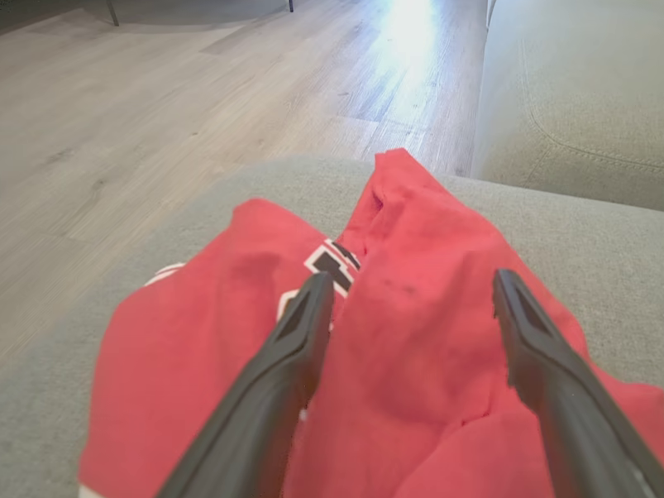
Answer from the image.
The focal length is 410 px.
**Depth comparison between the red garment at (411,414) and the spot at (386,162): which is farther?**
the spot at (386,162)

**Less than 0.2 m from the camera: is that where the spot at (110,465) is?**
yes

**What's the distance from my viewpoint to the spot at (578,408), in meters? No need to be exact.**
0.06 m

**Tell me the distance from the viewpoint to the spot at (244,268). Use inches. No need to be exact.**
5 in

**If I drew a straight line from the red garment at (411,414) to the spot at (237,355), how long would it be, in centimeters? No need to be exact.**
5 cm

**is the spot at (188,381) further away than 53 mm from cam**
yes

